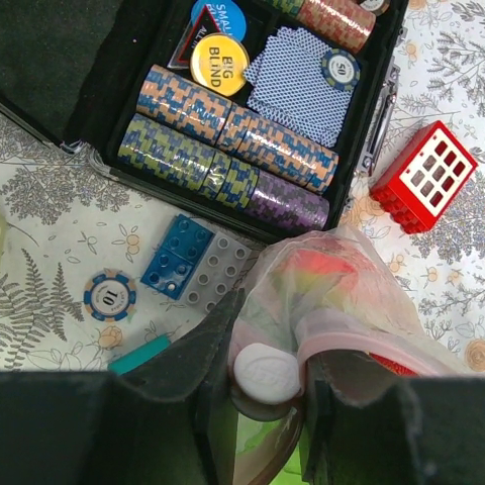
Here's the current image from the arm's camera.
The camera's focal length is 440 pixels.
the red block real width: 7 cm
the black case at [53, 58]/the red block closer to camera: the black case
the chip at [109, 288] width: 4 cm
the red block len: 10 cm
